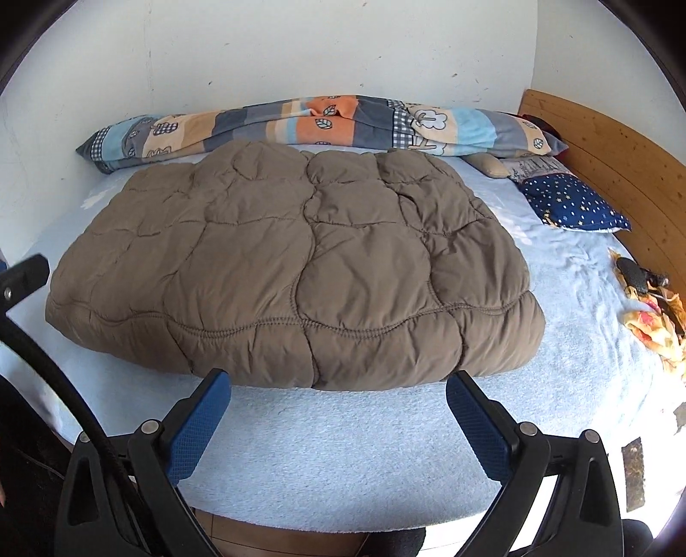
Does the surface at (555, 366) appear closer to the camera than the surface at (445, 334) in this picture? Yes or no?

No

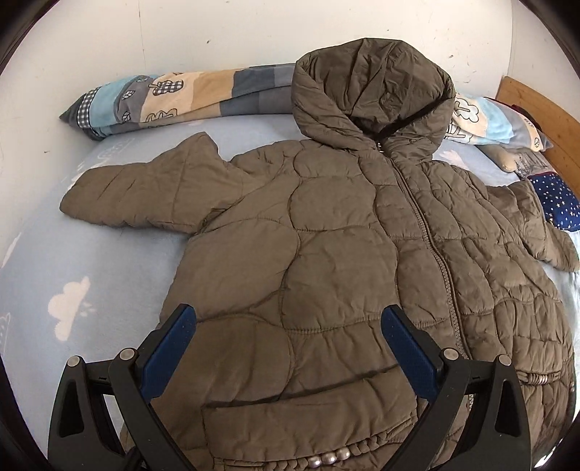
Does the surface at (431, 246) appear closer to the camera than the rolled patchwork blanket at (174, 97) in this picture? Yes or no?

Yes

